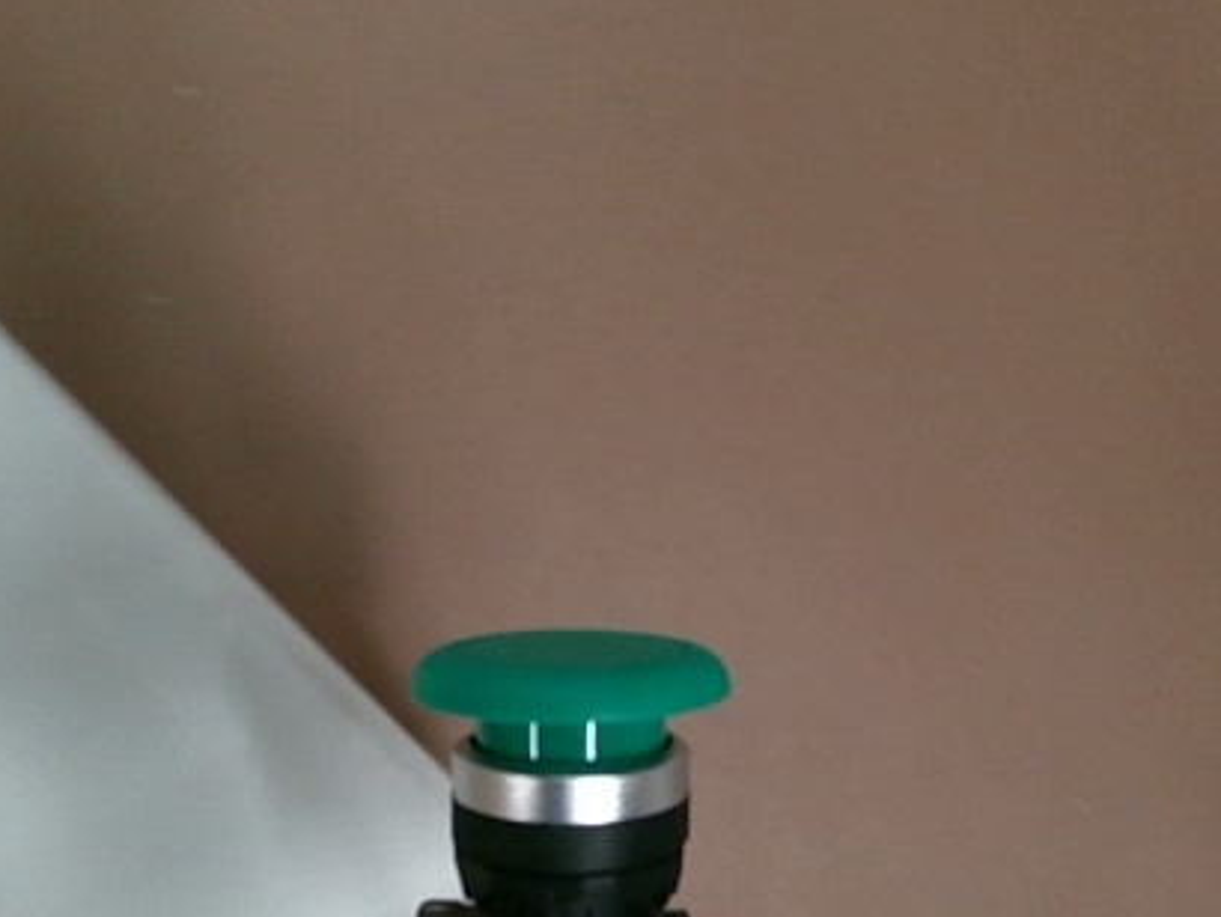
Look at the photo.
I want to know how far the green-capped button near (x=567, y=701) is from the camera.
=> 132 millimetres
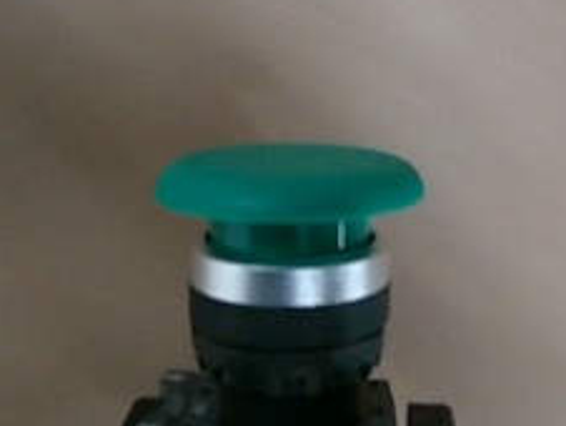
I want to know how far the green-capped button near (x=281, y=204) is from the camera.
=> 132 millimetres
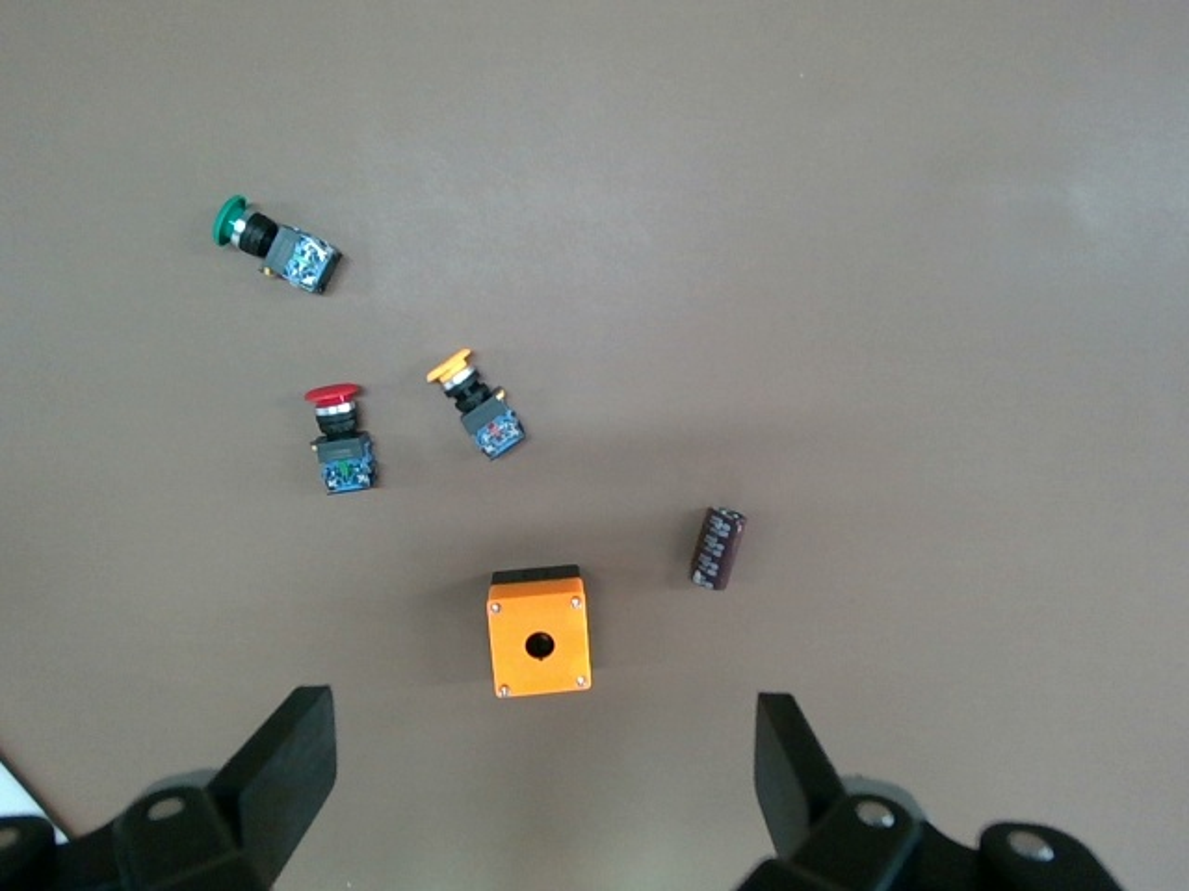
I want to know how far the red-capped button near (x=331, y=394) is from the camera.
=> 522 millimetres
